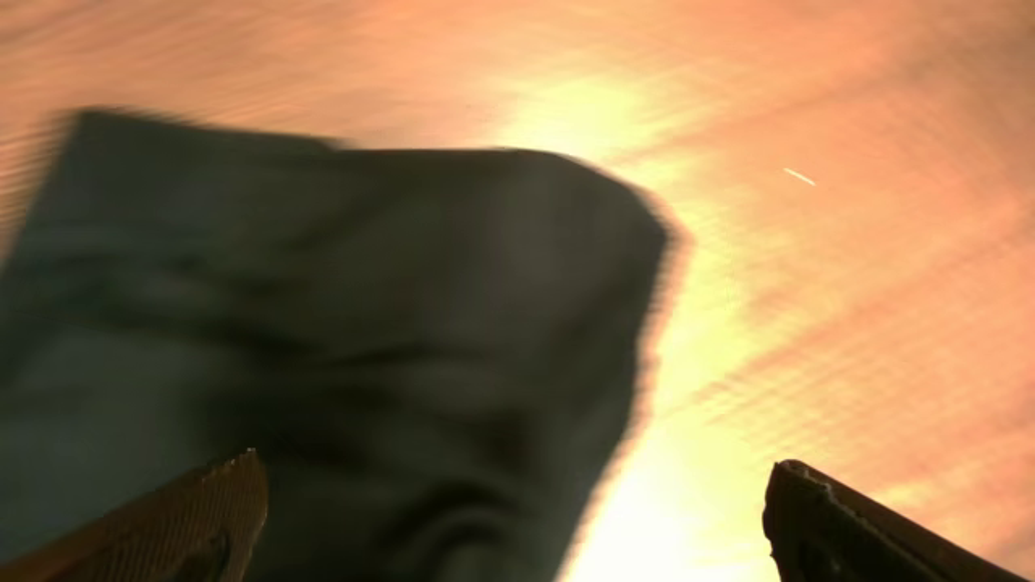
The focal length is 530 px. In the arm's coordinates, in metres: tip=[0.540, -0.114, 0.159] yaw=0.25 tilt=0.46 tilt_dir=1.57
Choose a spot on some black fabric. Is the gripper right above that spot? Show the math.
Black fabric: pixel (358, 309)
Where the gripper would land: (477, 357)
Error right in the picture: about -0.057 m
Error up in the picture: about 0.024 m
Picture right, in the arm's axes = (cos(yaw), sin(yaw)) = (cos(0.25), sin(0.25)) = (0.969, 0.247)
Picture up, in the arm's axes = (-sin(yaw), cos(yaw)) = (-0.247, 0.969)
Move = error right * picture right + error up * picture up = -0.057 * (0.969, 0.247) + 0.024 * (-0.247, 0.969) = (-0.061, 0.009) m
Target = tip + move = (0.540, -0.114) + (-0.061, 0.009) = (0.479, -0.105) m
Length of the move = sqrt((-0.061)^2 + 0.009^2) = 0.062 m
Lined up (within 0.02 m)? 0.062 >= 0.02, so no
